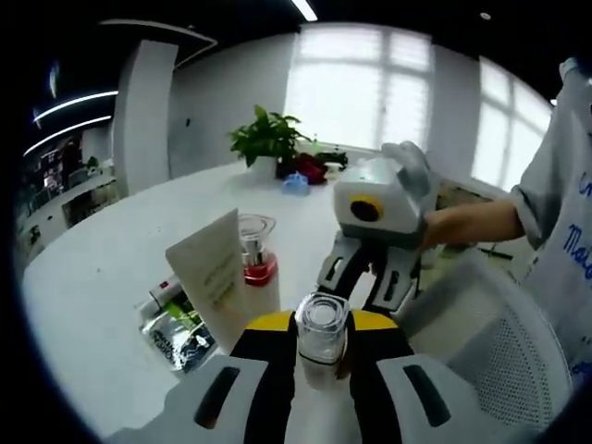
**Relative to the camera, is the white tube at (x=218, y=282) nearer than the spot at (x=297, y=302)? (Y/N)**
Y

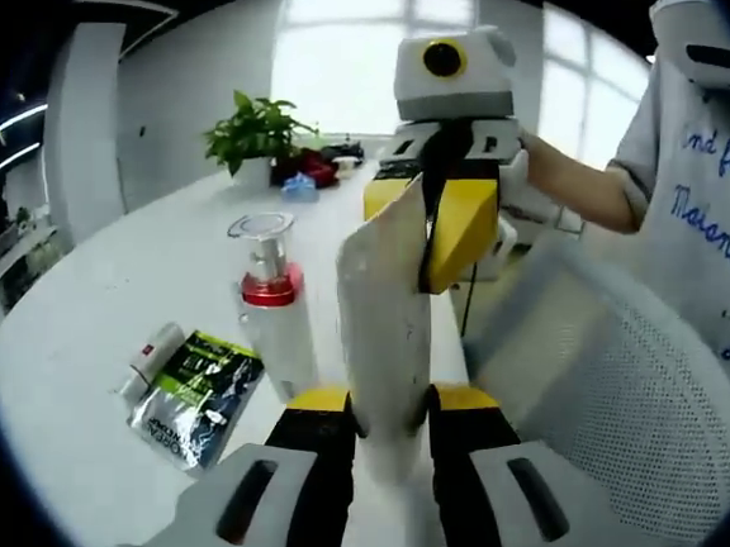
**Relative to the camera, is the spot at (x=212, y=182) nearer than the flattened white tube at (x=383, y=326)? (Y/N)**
N

